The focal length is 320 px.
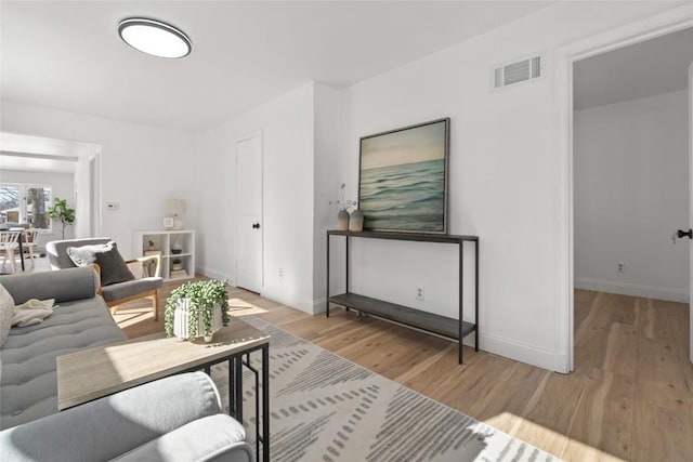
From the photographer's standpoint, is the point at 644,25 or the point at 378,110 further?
the point at 378,110

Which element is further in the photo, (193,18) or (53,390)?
(193,18)

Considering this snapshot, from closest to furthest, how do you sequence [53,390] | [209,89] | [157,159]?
[53,390] < [209,89] < [157,159]

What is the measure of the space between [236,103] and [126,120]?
2017 millimetres

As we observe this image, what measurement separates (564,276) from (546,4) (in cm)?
183

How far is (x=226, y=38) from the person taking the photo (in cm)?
256

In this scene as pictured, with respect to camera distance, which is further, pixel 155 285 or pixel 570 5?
pixel 155 285

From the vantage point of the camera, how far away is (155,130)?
5.15 m

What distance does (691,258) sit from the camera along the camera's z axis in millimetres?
2227

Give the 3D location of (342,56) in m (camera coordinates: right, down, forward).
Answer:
(-0.03, -1.55, 2.87)

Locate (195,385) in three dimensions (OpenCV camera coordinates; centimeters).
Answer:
(-36, 37, 76)

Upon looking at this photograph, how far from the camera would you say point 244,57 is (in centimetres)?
288

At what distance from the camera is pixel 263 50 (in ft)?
9.02

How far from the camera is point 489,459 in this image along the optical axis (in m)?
1.42

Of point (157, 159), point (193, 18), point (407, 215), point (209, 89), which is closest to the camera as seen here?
point (193, 18)

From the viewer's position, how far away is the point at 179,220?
17.8ft

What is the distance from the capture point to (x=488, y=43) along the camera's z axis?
2482 mm

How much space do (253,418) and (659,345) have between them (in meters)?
3.13

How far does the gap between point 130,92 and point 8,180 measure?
870 cm

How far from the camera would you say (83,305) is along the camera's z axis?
7.02 ft

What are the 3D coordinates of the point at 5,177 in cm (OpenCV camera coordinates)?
(-945, -147, 894)

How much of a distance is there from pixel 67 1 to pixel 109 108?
2.47 m

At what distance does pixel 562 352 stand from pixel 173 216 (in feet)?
18.2
